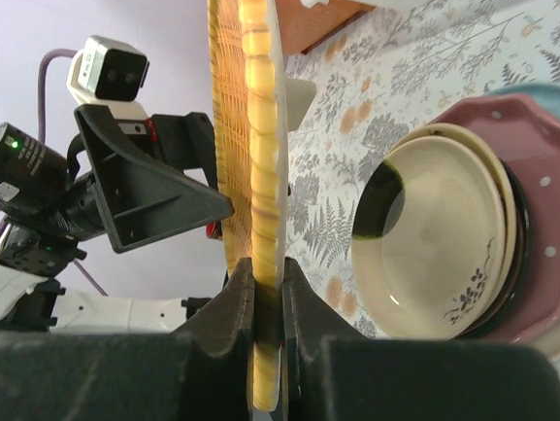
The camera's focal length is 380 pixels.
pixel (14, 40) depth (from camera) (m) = 0.728
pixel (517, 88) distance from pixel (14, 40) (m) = 0.856
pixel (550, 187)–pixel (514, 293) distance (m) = 0.070
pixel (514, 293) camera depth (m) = 0.220
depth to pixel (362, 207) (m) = 0.345
